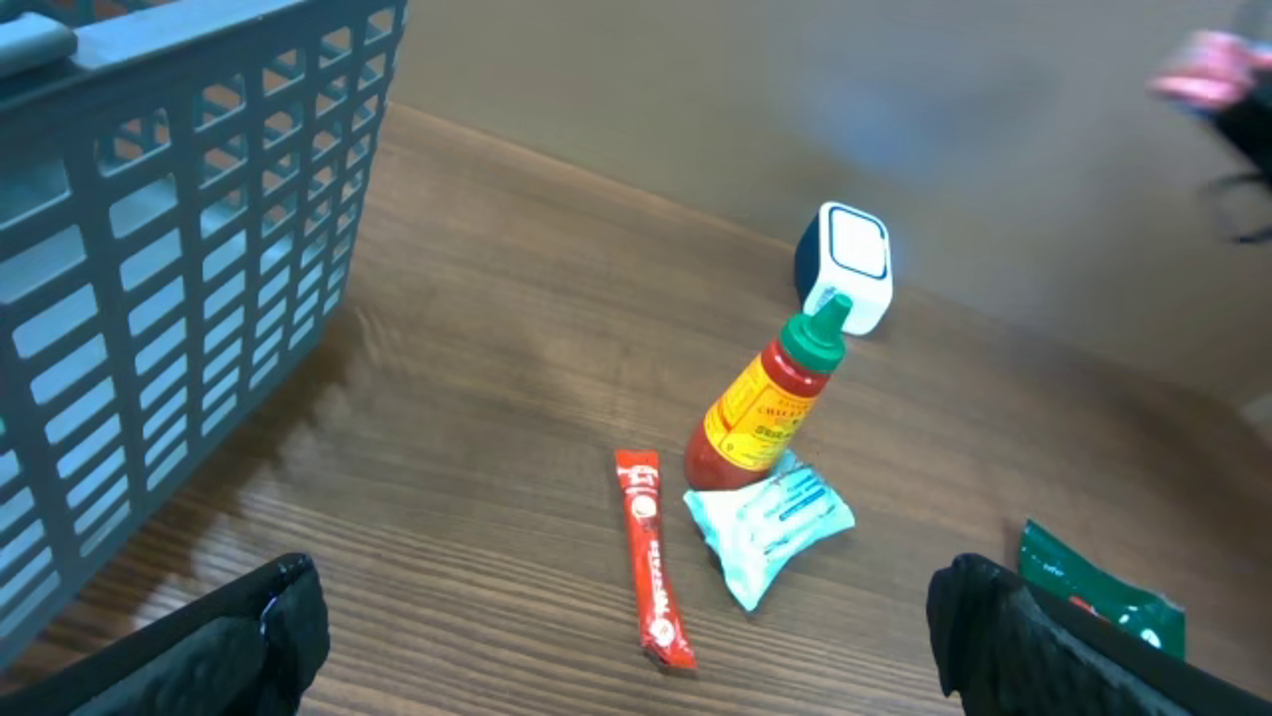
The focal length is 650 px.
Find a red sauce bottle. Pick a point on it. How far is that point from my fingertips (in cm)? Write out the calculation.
Where the fingertips would meet: at (630, 588), depth ~ 9.5 cm
Red sauce bottle: at (752, 420), depth ~ 43.0 cm
Forward = object depth - fingertip depth = 43.0 - 9.5 = 33.5 cm
Right of the fingertips ~ 7.8 cm
Down from the fingertips ~ 0.7 cm
Total distance = sqrt(forward**2 + right**2 + down**2) = sqrt(33.5**2 + 7.8**2 + 0.7**2) = 34.4 cm
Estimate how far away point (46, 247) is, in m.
0.174
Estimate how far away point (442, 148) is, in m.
0.682
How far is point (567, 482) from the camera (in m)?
0.448
